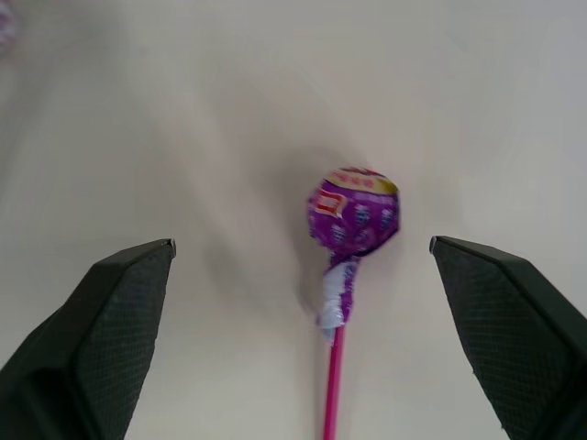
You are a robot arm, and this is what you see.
Operator: Camera-wise, the spot at (546, 289) or the purple foil-wrapped lollipop at (353, 214), which is closer?
A: the spot at (546, 289)
B: the purple foil-wrapped lollipop at (353, 214)
Robot: A
Operator: Distance from the spot at (546, 289) to the purple foil-wrapped lollipop at (353, 214)? Roughly is fine.
Robot: 5 cm
Operator: Please estimate how far the spot at (518, 412) lies from the spot at (165, 131).
A: 7 cm
B: 12 cm
Robot: B
